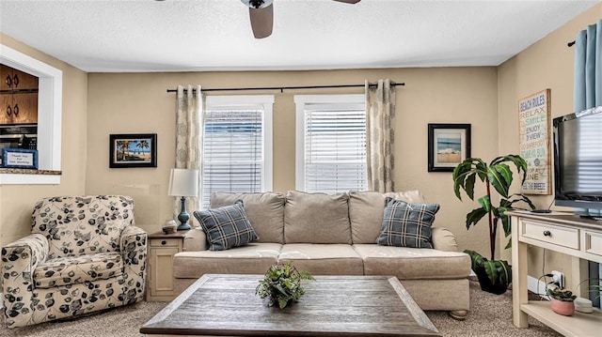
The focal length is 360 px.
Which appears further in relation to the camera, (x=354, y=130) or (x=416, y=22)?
(x=354, y=130)

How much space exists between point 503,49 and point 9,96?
18.7 ft

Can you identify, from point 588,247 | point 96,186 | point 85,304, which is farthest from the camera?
point 96,186

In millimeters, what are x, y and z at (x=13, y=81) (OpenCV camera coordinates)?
(-3567, -1086, 4496)

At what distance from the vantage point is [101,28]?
314cm

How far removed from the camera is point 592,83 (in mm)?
2664

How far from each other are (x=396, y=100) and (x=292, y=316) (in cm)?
315

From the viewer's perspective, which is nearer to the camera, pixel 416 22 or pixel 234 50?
pixel 416 22

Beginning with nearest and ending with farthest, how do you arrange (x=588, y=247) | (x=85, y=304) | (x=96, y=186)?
(x=588, y=247)
(x=85, y=304)
(x=96, y=186)

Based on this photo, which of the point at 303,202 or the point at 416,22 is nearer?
the point at 416,22

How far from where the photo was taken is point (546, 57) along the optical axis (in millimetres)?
3369

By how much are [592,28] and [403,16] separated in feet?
4.49

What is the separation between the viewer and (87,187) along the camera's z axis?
4.34m

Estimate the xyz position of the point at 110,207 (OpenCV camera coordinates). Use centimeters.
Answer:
(-190, 39, 362)

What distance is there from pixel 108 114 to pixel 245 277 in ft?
10.0

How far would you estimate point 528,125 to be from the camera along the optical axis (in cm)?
363

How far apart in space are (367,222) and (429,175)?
1159mm

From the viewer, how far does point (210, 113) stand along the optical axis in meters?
4.36

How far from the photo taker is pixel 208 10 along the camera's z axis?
284 centimetres

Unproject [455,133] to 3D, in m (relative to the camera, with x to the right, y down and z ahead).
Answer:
(1.79, -0.40, 4.18)

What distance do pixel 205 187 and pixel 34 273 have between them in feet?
6.21

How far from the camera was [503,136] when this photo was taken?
4.09 m

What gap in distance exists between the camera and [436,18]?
298 centimetres
